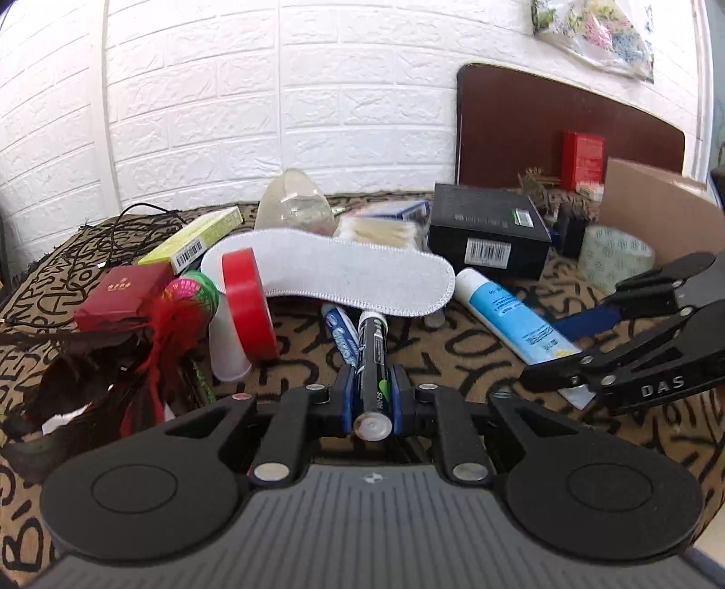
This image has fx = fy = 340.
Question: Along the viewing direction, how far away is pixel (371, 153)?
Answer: 55.4 cm

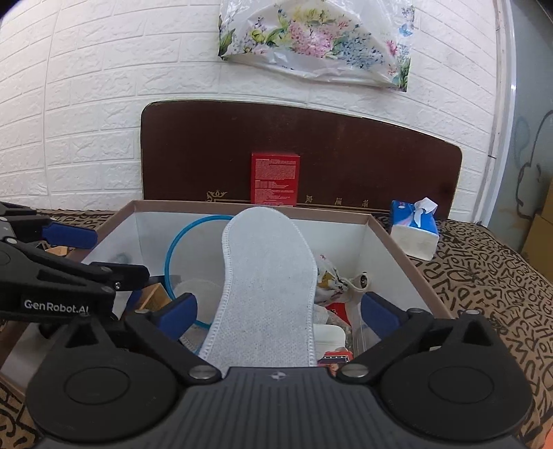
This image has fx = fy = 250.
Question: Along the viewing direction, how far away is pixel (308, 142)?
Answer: 53.7 cm

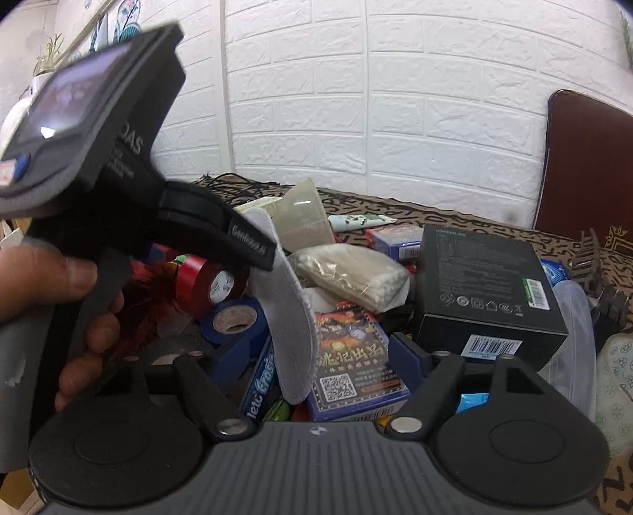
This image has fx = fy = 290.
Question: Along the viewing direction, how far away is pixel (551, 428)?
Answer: 4.3 cm

